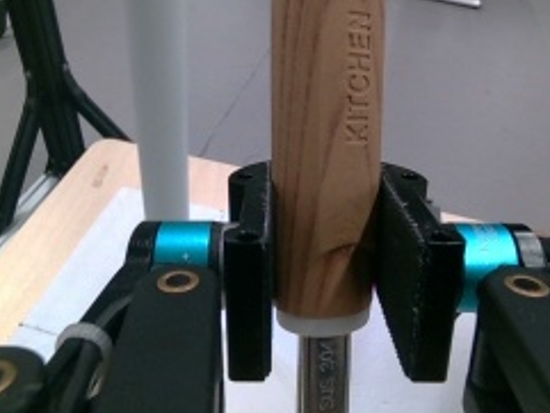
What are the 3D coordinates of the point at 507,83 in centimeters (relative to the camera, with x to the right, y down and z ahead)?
(101.4, -53.8, 212.3)

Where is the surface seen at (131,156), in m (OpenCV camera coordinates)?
(-0.190, -0.067, 0.653)

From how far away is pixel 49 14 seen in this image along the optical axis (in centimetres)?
114.1

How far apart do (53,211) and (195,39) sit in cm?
175.8

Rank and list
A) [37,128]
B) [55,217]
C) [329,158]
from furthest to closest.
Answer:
[37,128] > [55,217] > [329,158]

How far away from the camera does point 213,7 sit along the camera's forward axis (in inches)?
94.35

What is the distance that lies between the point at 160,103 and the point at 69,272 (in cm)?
38.6

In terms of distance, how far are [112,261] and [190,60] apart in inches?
65.88

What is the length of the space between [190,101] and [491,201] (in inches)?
43.32

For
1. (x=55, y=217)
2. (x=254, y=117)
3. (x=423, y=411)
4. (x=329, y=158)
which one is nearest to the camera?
(x=329, y=158)

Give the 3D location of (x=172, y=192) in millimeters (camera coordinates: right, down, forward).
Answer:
(-40, -6, 195)

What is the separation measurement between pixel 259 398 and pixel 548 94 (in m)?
2.15

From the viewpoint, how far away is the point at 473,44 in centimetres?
237.3

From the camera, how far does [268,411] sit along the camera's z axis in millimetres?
408

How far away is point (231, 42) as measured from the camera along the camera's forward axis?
2.18 meters

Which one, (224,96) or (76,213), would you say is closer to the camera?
(76,213)

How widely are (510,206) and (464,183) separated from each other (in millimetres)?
154

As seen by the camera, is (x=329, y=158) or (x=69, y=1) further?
(x=69, y=1)

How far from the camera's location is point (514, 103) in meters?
2.00

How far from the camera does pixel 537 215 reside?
1541mm

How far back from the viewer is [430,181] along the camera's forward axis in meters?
1.60

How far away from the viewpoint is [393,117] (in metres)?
1.85

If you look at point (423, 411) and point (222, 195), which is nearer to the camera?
point (423, 411)
